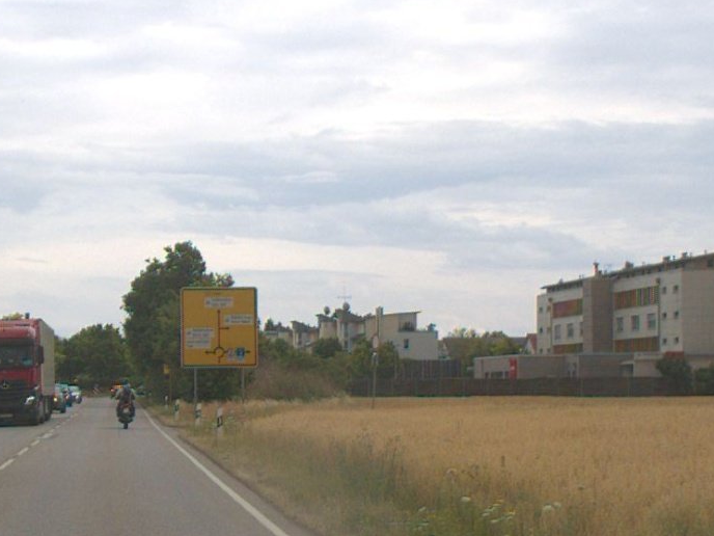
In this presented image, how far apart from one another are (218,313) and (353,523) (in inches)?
2345

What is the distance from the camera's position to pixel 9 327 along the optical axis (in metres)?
63.9

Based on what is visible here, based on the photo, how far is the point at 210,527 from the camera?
1820 centimetres

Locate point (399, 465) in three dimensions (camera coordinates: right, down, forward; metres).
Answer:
(0.51, 2.31, 20.77)

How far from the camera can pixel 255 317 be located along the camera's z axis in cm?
7711

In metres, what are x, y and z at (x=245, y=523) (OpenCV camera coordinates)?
(-1.23, 2.71, 18.64)

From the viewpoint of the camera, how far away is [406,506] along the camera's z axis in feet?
61.1

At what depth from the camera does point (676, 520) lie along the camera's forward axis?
1182 centimetres

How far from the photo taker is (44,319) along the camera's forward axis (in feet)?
219

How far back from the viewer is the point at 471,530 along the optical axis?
15275 mm

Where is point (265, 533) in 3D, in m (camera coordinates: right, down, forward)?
(-0.94, 2.63, 17.41)

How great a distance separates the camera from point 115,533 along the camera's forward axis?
55.2 feet

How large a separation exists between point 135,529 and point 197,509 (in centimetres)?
315

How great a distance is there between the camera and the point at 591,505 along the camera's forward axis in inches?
549

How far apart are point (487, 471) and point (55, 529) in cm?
460
